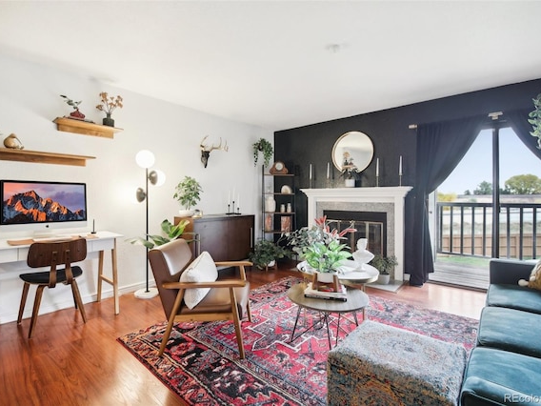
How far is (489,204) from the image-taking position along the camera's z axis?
3.85 metres

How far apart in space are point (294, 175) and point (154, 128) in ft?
8.63

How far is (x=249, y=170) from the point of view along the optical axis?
5126 millimetres

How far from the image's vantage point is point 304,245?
274 centimetres

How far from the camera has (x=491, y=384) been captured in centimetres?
114

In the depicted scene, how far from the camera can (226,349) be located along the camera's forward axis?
88.2 inches

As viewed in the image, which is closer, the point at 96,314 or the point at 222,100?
the point at 96,314

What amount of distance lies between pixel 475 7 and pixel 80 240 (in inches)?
141

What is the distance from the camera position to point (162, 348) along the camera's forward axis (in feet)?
7.01

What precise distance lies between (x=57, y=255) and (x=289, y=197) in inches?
152

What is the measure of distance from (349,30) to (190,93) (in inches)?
83.6

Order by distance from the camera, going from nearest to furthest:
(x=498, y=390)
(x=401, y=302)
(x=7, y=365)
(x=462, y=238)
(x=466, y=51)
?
1. (x=498, y=390)
2. (x=7, y=365)
3. (x=466, y=51)
4. (x=401, y=302)
5. (x=462, y=238)

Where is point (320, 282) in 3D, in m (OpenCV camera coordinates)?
(0.40, 0.63, 2.29)

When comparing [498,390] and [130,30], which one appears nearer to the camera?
[498,390]

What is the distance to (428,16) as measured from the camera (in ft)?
6.93

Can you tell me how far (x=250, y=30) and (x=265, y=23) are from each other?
15 centimetres

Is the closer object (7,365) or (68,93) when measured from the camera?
(7,365)

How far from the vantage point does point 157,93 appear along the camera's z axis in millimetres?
3599

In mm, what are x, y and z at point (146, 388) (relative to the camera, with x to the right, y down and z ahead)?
(-797, 1186, 1800)

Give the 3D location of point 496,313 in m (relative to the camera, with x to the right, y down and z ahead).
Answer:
(1.53, 0.75, 1.99)

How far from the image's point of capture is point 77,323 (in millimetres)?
2669

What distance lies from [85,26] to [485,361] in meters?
3.36

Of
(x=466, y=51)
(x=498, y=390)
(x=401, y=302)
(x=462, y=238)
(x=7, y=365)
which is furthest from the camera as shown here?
(x=462, y=238)
